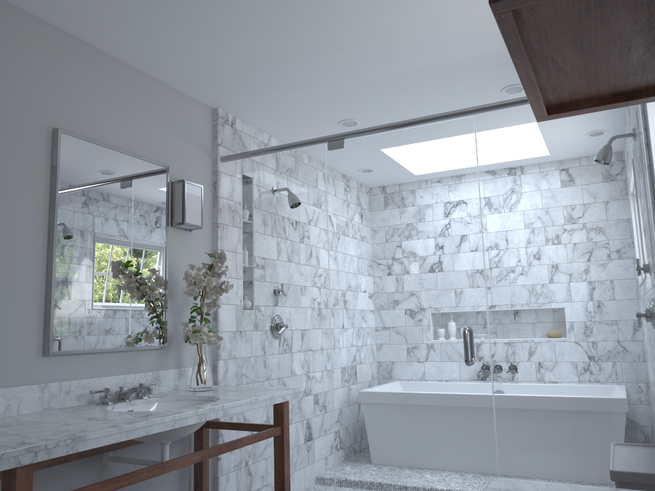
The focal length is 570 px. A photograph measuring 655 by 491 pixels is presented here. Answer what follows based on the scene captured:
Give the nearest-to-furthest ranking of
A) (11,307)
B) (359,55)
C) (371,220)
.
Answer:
1. (11,307)
2. (359,55)
3. (371,220)

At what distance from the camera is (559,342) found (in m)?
6.25

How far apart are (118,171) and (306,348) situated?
3851 millimetres

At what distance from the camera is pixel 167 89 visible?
10.4ft

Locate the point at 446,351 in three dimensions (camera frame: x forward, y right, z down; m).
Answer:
(6.56, 1.38, 1.22)

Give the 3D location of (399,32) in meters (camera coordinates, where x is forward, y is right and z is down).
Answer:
(2.67, 0.34, -1.00)

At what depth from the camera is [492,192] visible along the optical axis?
7.47m

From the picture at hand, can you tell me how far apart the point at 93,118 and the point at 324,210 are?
4.92 meters

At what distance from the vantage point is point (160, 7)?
2.42 metres

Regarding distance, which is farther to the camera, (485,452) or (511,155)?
(511,155)

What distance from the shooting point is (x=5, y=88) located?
2.30 meters

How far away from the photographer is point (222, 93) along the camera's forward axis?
10.8 ft

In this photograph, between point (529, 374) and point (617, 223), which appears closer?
point (529, 374)

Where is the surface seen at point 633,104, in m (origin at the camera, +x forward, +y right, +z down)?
(1.42, 0.76, -0.35)

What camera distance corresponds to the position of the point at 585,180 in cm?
721

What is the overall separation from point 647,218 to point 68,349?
506cm

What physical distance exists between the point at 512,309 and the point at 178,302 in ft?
15.0

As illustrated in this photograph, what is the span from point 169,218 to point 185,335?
0.64m

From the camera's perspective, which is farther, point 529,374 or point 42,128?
point 529,374

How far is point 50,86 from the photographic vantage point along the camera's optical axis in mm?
2486

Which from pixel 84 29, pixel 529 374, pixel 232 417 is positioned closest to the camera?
pixel 84 29

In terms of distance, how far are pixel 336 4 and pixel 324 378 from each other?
14.8 ft

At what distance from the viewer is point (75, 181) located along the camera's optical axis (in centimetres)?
253
